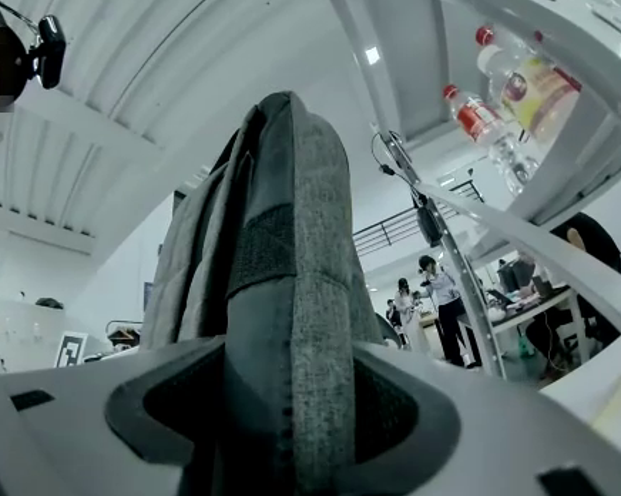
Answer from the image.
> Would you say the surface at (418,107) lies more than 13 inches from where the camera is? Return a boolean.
True
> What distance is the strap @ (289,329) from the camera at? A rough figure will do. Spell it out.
Three inches
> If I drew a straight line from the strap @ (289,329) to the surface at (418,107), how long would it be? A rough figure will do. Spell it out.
Twenty-eight inches
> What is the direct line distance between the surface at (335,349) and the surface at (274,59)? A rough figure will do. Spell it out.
Sixty-two inches
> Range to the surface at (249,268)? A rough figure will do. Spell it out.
Four inches
